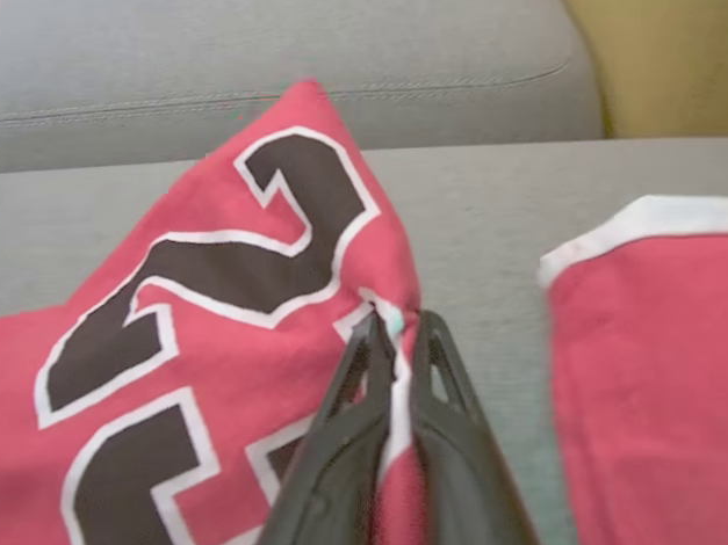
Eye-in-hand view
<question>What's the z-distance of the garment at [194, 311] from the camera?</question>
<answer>Approx. 114 millimeters.</answer>
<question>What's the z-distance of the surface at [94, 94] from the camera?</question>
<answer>Approx. 426 millimeters.</answer>
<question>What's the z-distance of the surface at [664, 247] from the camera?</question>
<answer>Approx. 162 millimeters.</answer>
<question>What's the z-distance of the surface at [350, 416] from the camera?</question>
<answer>Approx. 79 millimeters.</answer>
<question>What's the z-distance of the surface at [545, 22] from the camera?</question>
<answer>Approx. 453 millimeters.</answer>
